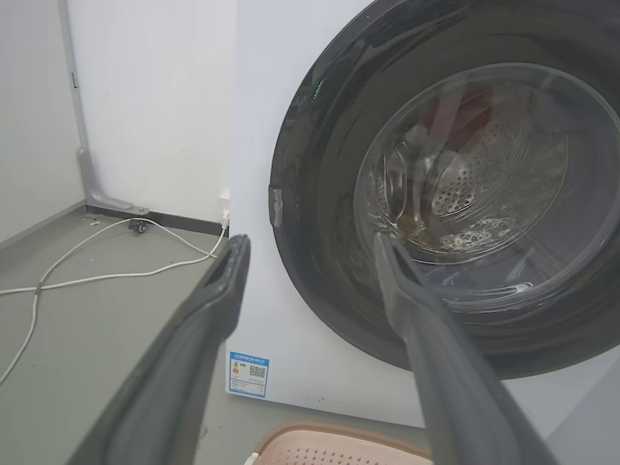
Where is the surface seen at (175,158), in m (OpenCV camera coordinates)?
(-0.440, -0.243, 1.040)

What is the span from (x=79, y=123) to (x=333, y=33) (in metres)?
1.035

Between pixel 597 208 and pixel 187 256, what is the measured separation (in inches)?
41.11

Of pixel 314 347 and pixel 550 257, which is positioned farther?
pixel 314 347

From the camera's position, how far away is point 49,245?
3.346 feet

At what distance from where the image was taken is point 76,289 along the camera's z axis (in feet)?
2.859

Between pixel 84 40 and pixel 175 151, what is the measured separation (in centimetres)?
38.2

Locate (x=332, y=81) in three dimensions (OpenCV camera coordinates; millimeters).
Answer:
(22, -149, 306)

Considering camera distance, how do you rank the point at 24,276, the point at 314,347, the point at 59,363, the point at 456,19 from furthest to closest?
the point at 24,276 > the point at 59,363 > the point at 314,347 > the point at 456,19

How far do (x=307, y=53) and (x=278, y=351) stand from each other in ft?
1.462

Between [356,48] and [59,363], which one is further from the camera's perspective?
[59,363]

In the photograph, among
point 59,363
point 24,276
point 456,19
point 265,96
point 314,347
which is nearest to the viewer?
point 456,19

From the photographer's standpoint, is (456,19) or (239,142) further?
(239,142)

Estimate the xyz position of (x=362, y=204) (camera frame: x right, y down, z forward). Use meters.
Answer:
(0.066, -0.036, 0.397)

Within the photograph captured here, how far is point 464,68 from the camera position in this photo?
11.82 inches

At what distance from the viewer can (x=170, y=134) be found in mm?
997

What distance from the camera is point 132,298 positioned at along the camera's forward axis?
866 millimetres

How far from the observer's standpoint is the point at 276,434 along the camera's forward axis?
0.444 meters

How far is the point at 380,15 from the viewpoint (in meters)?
0.273

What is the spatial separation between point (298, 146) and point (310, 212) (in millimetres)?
78

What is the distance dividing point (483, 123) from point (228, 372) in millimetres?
570

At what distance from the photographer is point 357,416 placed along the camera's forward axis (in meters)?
0.614

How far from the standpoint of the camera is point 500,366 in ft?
1.396
